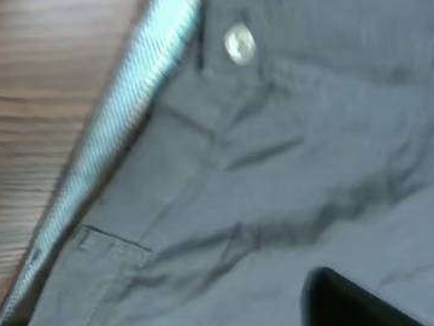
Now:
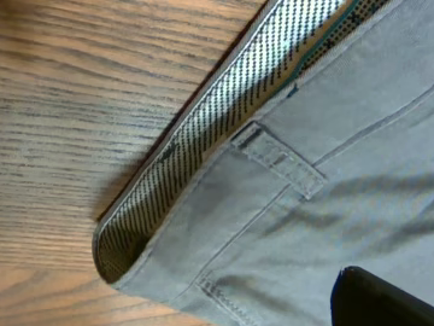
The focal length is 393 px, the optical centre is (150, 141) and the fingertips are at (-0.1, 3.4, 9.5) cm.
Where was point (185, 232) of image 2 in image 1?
[56, 312]
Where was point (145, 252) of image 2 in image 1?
out of view
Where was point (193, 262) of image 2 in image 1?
out of view
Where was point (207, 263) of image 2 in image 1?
out of view
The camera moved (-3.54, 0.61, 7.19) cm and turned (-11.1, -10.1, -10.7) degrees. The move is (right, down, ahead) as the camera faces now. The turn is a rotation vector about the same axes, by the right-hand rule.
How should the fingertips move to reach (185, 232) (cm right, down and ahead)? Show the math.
Match in image 1: (56, 312)
Lens distortion: small
Corrected for the turn = (56, 312) rotated by (11.1, 10.1, 10.7) degrees = (109, 212)
Disparity in x = 109 - 185 = -76 px
Pixels from centre = 109 - 150 = -41 px
Depth = (focal length × move right - pixels from centre × move ahead) / disparity = (393 × (-3.54) - (-41) × 7.19) / (-76) = (-1391.22 - (-294.79)) / (-76) = -1096.43 / (-76) = 14.4 cm
Right of the camera = (x - centre x) × depth / focal length = (185 - 150) × 14.4 / 393 = 1.3 cm
Down from the camera = (y - centre y) × depth / focal length = (232 - 141) × 14.4 / 393 = 3.3 cm
From the fingertips = (right, down, depth) - fingertips = (1.3, 3.3, 14.4) - (-0.1, 3.4, 9.5) = (1.4, -0.1, 4.9) cm
Between the fingers? no
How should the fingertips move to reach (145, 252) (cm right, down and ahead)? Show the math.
Match in image 1: out of view, so can't triangulate
Estimated depth ≈ 13.9 cm
Right of the camera = (x - centre x) × depth / focal length = (145 - 150) × 13.9 / 393 = -0.2 cm
Down from the camera = (y - centre y) × depth / focal length = (252 - 141) × 13.9 / 393 = 3.9 cm
From the fingertips = (right, down, depth) - fingertips = (-0.2, 3.9, 13.9) - (-0.1, 3.4, 9.5) = (-0.1, 0.5, 4.4) cm
Between the fingers? no
